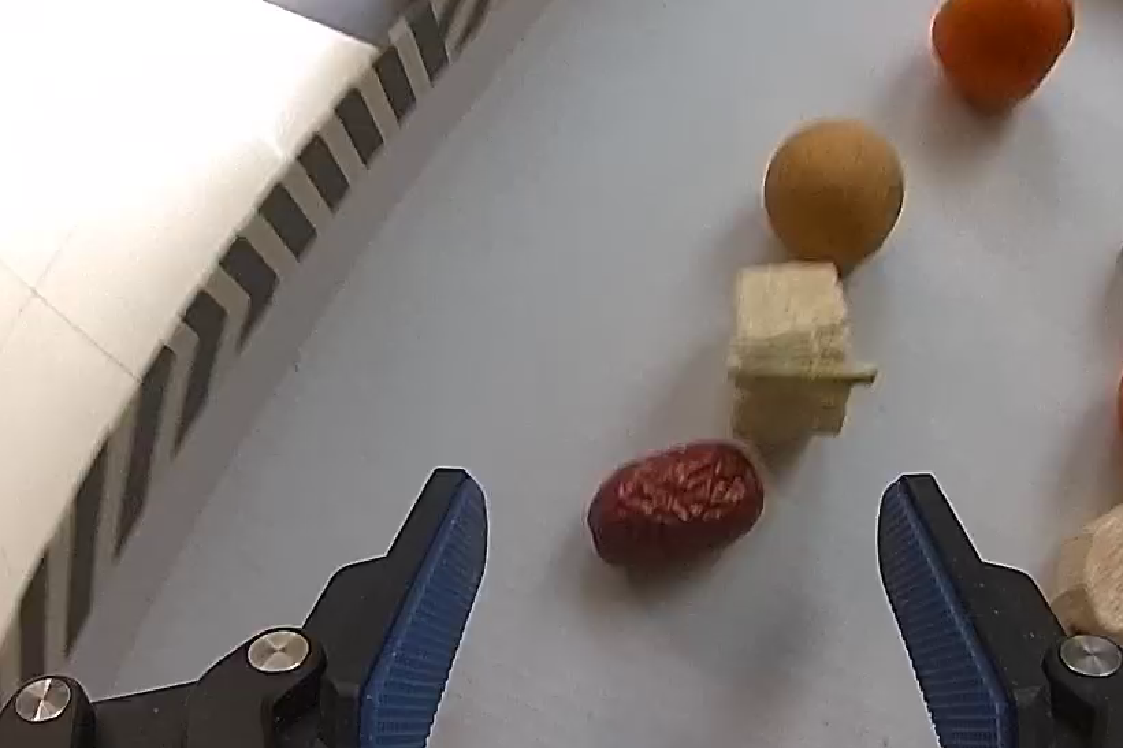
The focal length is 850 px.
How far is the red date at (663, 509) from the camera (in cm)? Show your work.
Real size ≈ 2.9 cm
Edge pixels: (588, 530), (764, 483)
Apparent size = √((764 − 588)² + (530 − 483)²) = 182 px
Distance from the camera = focal length × real size ÷ apparent size = 850 × 2.9 ÷ 182 = 13.5 cm
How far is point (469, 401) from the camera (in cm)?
14.9
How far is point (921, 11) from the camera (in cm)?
19.3
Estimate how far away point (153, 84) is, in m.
1.152
